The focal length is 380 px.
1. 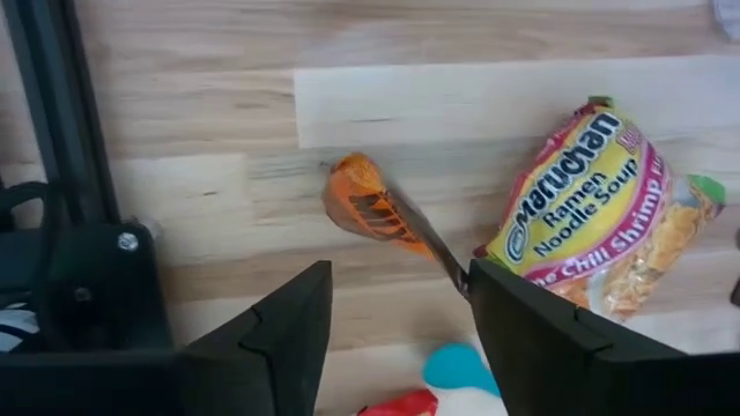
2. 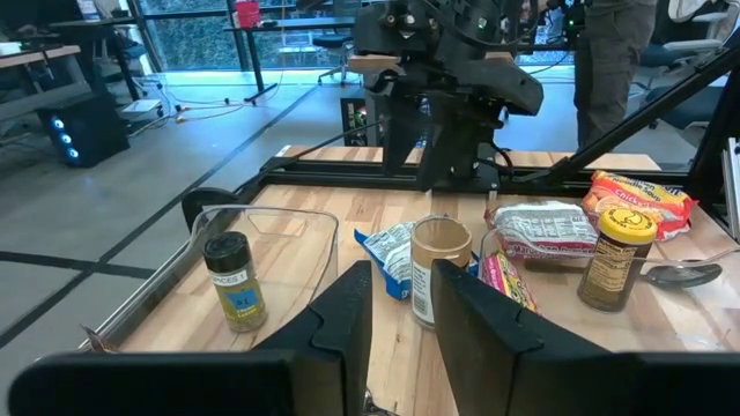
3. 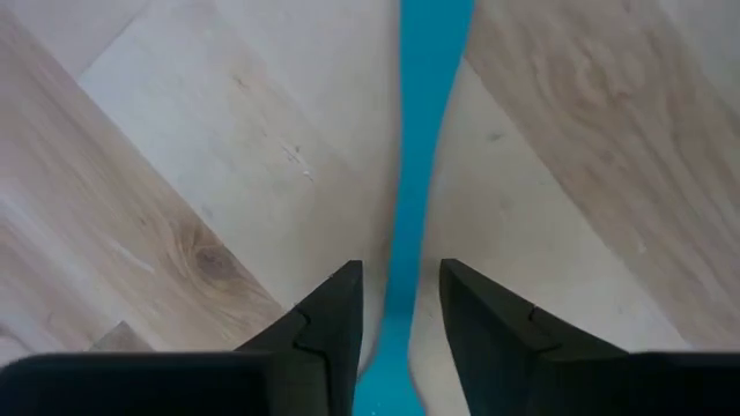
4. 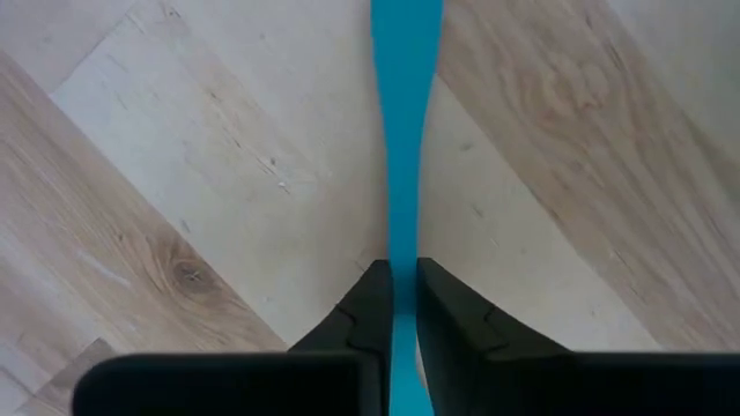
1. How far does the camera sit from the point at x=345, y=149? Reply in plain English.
I'd say 10.7 cm.
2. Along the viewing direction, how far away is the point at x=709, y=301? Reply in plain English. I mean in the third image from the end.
That's 41.3 cm.
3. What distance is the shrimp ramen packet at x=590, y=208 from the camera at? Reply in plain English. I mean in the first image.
It's roughly 19.8 cm from the lens.
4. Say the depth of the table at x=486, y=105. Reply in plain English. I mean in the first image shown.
It's about 22.3 cm away.
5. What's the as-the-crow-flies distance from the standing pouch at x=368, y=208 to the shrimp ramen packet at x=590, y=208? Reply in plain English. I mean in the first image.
Estimated: 11.9 cm.
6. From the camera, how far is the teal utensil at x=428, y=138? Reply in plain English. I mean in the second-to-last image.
Close to 10.4 cm.
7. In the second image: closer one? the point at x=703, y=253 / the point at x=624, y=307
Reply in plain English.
It looks like the point at x=624, y=307 is nearer.
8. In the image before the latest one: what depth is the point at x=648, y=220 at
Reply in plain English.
It's roughly 10.8 cm from the lens.
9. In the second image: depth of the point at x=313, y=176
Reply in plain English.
The point at x=313, y=176 sits about 70.7 cm away.
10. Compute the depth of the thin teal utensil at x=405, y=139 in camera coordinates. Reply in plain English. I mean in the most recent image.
It's roughly 10.5 cm from the lens.
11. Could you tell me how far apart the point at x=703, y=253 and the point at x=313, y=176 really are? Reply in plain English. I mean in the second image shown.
That's roughly 59.8 cm.
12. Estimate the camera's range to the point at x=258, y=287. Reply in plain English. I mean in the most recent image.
Somewhere near 11.5 cm.
